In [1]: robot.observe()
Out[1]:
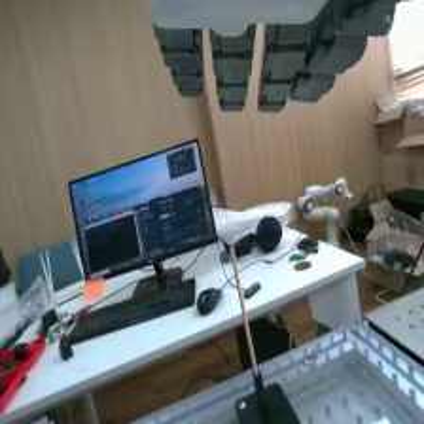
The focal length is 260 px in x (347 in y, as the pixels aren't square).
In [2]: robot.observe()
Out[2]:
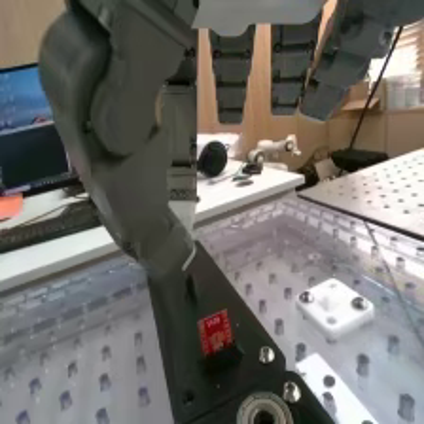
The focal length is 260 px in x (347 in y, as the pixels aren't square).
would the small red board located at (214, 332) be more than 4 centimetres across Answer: Nope.
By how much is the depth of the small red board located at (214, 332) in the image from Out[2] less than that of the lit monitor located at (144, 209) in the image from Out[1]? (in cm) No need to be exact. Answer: 89
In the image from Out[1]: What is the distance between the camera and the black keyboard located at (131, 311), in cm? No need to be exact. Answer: 90
